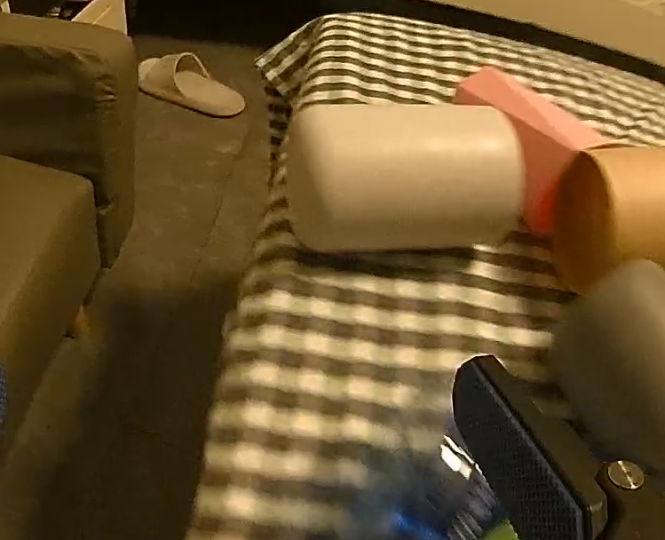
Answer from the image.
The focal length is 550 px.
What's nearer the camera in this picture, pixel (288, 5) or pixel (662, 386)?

pixel (662, 386)

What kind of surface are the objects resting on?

They are on a surface covered with a dark and white checked cloth.

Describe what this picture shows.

A black gripper part reaches over a checked cloth holding a pale rounded cylinder, a pink object, an orange-tan rounded object and a greyish one, with a sofa and a slipper on the floor to the left.

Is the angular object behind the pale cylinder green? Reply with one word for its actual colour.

Pink

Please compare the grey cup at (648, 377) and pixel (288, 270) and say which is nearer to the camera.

the grey cup at (648, 377)

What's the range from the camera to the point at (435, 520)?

196 mm

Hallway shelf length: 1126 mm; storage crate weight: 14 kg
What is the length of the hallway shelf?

1126 mm

